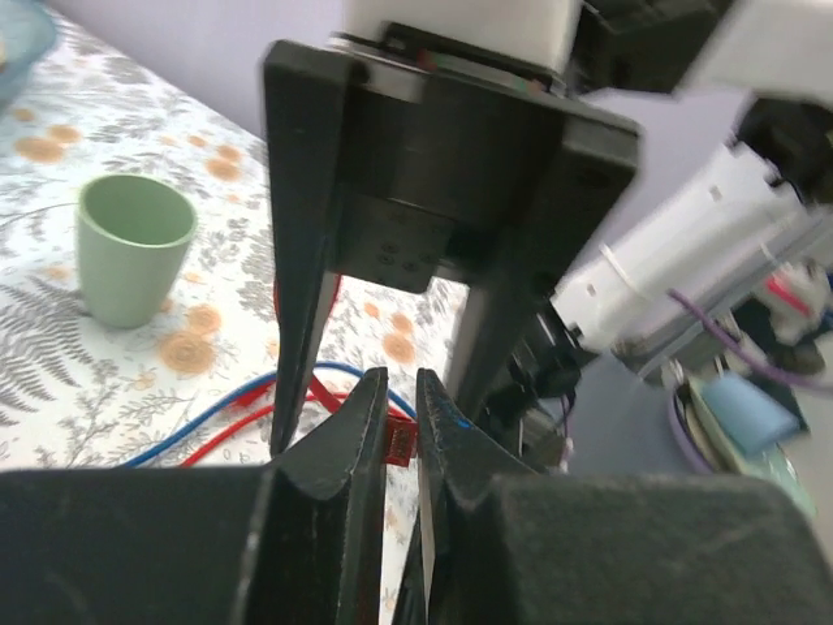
By the rule that equal-sized things look smaller with distance, which of two equal-sized objects at these positions would seem smallest, the red plug or the green cup? The green cup.
If the red plug tows the green cup behind it, which way is the pair heading in the image, left or right? Right.
Hooking the green cup and towing it rightward across the picture would take it which way, away from the centre or toward the centre? Toward the centre.
Ranking the objects by how close they appear to the image's bottom edge, closest first, does the red plug rank above the green cup? Yes.
A robot must reject the incorrect claim about distance to the camera. Which does it reject: the green cup is nearer or the red plug is nearer? The green cup is nearer.
Taking image rows numbered from the top, is the row of the red plug minus the row of the green cup positive or negative? Positive.
